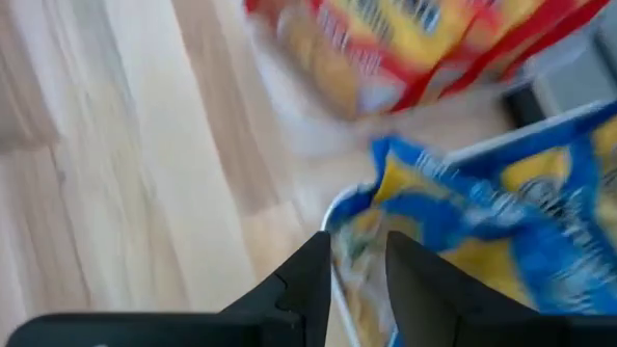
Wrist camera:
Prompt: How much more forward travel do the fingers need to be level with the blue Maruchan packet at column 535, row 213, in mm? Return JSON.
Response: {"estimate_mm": 43}

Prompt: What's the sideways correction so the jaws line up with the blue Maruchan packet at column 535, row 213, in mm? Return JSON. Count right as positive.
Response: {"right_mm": 86}

